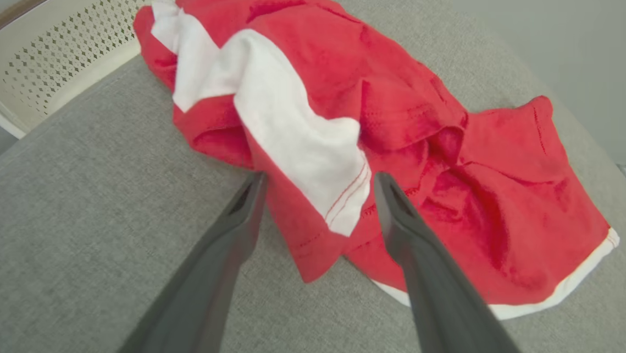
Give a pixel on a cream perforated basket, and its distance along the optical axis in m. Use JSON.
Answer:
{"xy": [54, 54], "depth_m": 0.353}

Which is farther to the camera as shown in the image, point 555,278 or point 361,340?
point 555,278

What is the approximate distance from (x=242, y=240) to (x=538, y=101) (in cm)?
25.3

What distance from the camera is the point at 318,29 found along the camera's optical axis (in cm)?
12.7

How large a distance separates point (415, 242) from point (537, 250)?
15.6cm

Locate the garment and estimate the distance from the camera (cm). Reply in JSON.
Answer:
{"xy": [378, 142], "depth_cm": 12.3}

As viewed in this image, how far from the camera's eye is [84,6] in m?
0.36

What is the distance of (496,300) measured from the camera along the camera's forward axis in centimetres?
15.5

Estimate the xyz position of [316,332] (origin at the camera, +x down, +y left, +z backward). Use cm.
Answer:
(7.8, -0.2, -13.6)

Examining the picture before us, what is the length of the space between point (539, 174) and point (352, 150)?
0.18 meters

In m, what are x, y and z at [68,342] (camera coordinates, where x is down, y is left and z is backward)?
(0.071, 0.104, -0.110)

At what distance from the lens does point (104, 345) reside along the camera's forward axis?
0.371ft

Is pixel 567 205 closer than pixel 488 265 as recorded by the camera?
No

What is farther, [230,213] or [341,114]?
[341,114]

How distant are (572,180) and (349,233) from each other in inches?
8.48

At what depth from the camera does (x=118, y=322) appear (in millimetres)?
116

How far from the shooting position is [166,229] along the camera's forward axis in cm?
13.0

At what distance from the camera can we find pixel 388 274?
143 millimetres

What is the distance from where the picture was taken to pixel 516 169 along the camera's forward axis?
0.606 feet
